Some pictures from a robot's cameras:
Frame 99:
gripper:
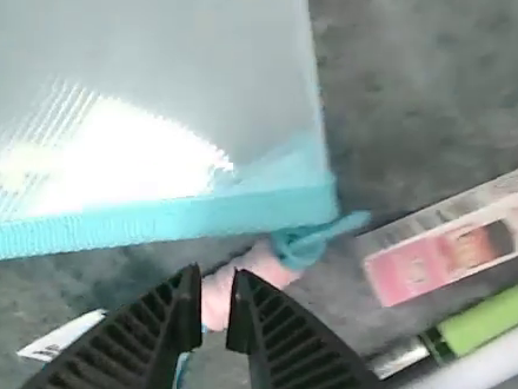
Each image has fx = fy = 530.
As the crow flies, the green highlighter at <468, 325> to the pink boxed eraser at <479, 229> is 1.2 inches.
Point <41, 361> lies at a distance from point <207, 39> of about 4.4 inches.
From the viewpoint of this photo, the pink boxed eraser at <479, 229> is 5.4 inches away.
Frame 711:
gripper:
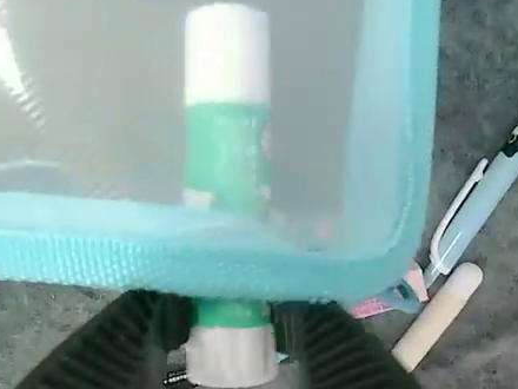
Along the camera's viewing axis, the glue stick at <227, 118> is 4.6 inches out.
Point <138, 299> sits 4.3 inches from the camera.
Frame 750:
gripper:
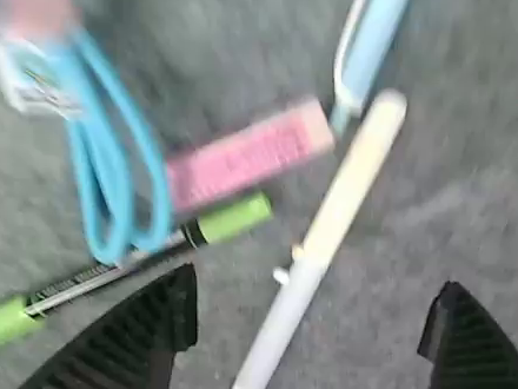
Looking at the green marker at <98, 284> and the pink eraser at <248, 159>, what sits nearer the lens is the pink eraser.
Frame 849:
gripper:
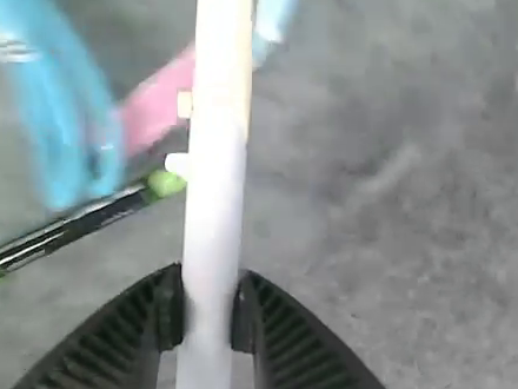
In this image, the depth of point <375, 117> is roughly 7.9 inches.
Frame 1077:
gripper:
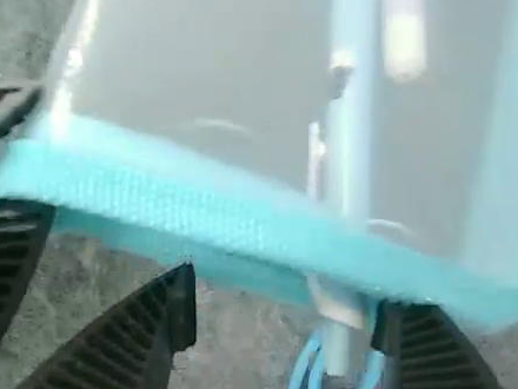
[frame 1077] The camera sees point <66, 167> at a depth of 4.2 inches.
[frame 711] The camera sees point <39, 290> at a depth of 9.2 inches.
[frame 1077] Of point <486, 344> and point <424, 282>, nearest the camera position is point <424, 282>.
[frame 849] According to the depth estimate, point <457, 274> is 8.7 inches from the camera.
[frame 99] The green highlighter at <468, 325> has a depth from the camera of 5.9 inches.
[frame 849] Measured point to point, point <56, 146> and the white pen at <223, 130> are 3.9 inches apart.
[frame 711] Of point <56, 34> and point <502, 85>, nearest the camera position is point <56, 34>.
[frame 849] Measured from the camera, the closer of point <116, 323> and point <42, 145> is point <116, 323>.
